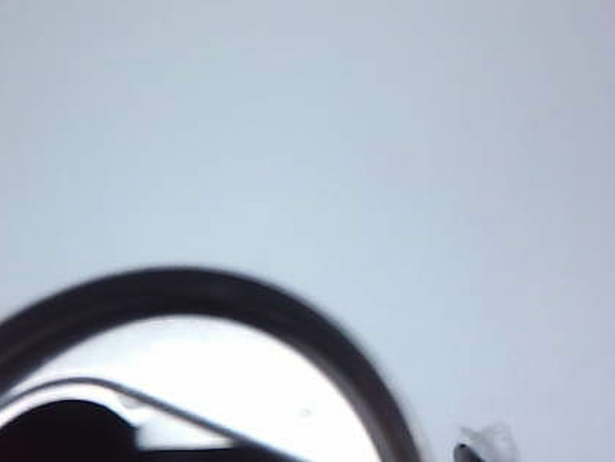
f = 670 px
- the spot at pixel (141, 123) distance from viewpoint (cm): 32.9
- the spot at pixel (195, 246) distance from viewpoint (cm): 27.0
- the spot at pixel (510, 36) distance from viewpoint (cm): 33.2
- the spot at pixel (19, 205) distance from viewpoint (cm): 30.1
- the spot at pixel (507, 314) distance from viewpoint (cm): 23.3
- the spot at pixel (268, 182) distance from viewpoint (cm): 28.9
